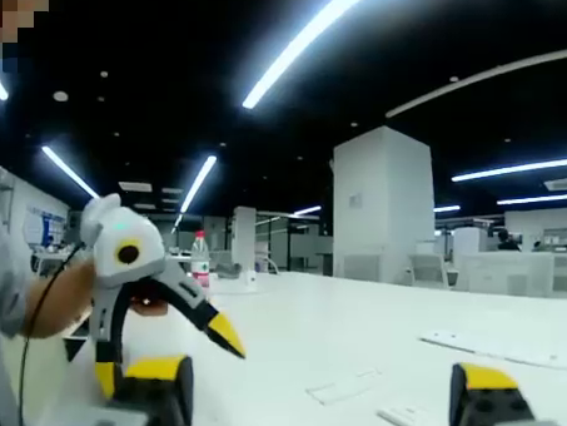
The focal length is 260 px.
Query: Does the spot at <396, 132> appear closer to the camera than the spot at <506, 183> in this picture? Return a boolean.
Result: True
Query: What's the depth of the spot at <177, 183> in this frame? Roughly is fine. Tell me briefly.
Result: Its depth is about 4.8 m.
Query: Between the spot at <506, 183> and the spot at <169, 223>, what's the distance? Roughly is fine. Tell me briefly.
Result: Straight line: 6.7 m.
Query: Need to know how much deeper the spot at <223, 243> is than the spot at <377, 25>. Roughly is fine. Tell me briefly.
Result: The spot at <223, 243> sits 3.6 m further back.
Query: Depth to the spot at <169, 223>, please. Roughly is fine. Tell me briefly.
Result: The spot at <169, 223> sits about 5.0 m away.
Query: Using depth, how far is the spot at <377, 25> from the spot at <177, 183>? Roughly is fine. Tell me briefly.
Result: Just about 4.3 m.
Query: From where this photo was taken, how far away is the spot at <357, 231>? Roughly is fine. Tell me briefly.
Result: I'd say 2.9 m.
